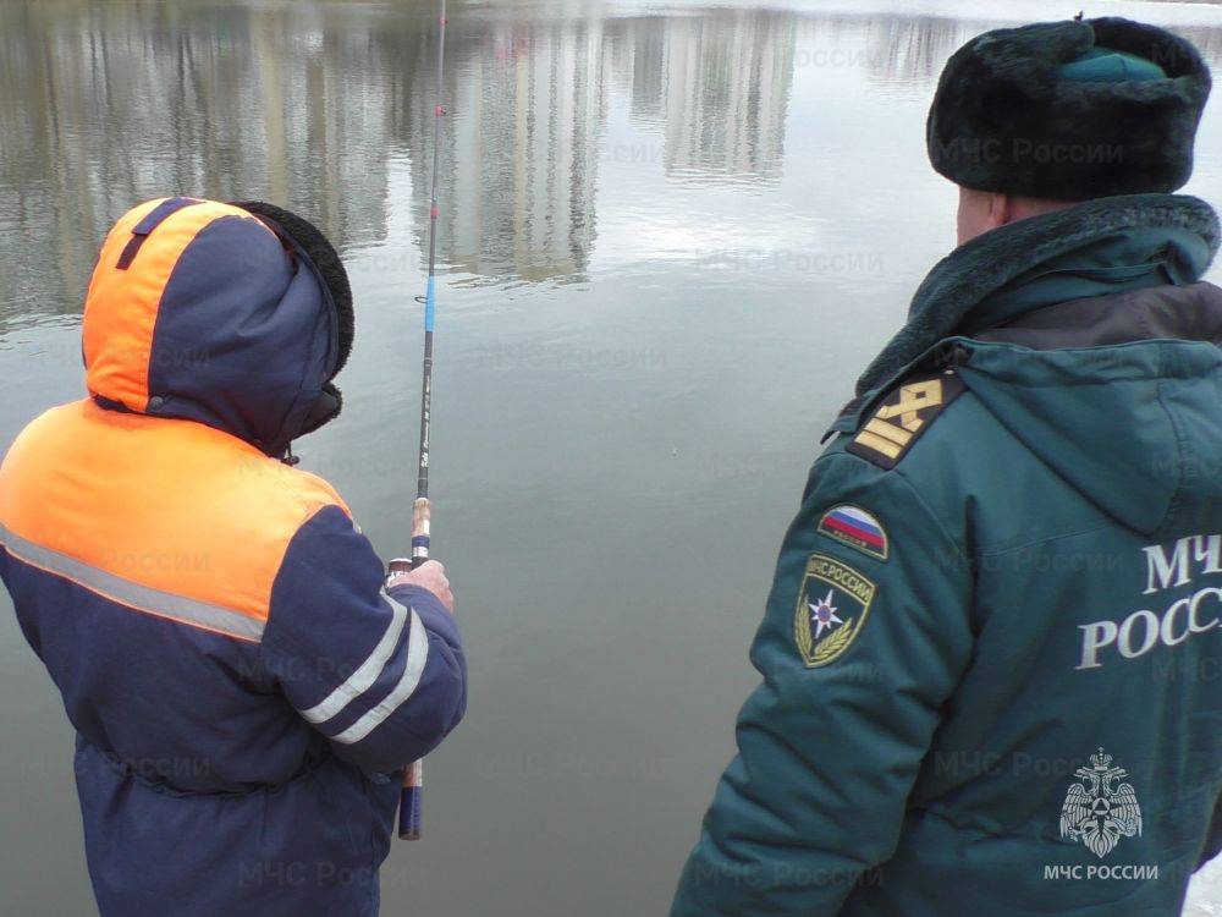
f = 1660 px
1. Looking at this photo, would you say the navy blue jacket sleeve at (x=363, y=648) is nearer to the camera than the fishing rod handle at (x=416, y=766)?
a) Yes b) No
a)
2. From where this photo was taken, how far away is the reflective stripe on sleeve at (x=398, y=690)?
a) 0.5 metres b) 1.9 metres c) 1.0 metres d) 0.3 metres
b)
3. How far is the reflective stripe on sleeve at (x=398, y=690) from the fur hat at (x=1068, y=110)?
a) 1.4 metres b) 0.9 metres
b)
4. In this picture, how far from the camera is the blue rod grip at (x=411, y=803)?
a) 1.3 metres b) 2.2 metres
b)
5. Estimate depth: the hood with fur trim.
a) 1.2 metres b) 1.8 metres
b)
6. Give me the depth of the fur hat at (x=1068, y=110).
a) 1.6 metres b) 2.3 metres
a)
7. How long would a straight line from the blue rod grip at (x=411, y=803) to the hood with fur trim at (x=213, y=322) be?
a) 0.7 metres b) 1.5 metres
a)
